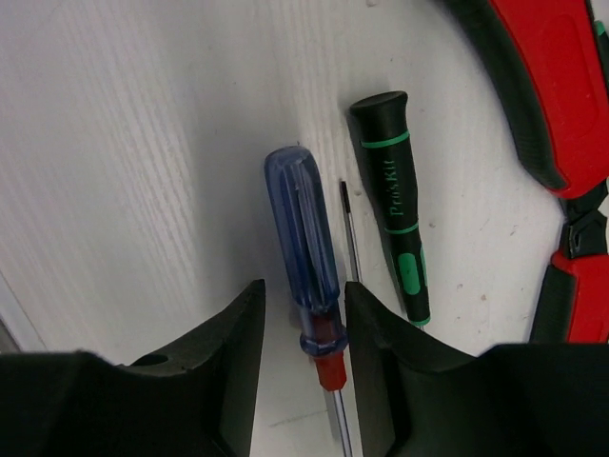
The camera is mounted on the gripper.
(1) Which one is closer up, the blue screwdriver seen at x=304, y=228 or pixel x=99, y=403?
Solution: pixel x=99, y=403
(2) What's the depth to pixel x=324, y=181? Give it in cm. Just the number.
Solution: 13.9
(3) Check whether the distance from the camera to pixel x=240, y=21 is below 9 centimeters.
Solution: no
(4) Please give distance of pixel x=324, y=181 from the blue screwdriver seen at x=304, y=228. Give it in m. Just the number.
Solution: 0.021
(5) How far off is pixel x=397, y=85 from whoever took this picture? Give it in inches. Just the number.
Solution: 5.1
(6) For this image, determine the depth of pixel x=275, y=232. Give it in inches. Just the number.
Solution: 5.6
